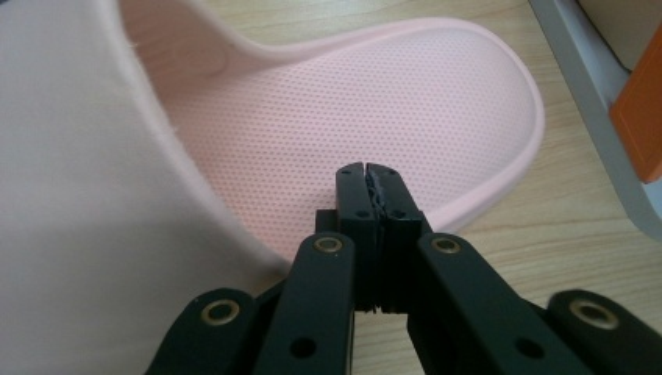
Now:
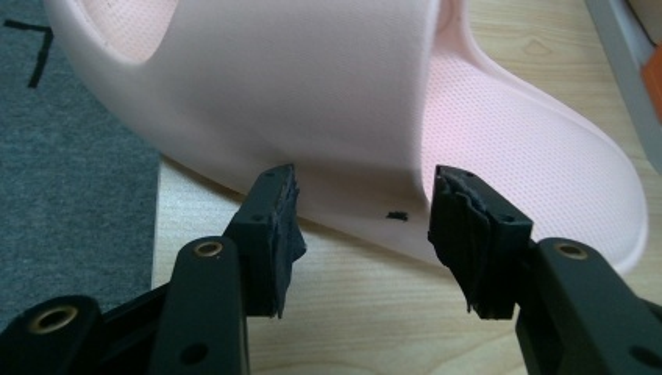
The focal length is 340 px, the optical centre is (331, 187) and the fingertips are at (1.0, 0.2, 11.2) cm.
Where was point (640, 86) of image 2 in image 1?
[611, 132]
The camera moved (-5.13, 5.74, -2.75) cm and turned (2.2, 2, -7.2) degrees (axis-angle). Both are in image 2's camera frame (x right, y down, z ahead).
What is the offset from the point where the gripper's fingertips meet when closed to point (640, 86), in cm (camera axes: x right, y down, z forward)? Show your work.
In image 1: (611, 132)
Lens distortion: small
With the camera's turn undone = (611, 132) rotated by (-2.2, -2, 7.2) degrees = (594, 180)
Disparity in y = 180 - 86 = 94 px
Pixels from centre = 180 - 187 = -7 px
Depth = (focal length * move down - pixels from centre * move ahead) / disparity = (340 * 5.74 - (-7) * (-2.75)) / 94 = (1951.6 - 19.25) / 94 = 1932.35 / 94 = 20.6 cm
Right of the camera ~ 19.0 cm
Down from the camera ~ -6.1 cm
From the fingertips = (right, down, depth) - fingertips = (19.0, -6.1, 20.6) - (1.0, 0.2, 11.2) = (18.0, -6.3, 9.4) cm
Between the fingers? no
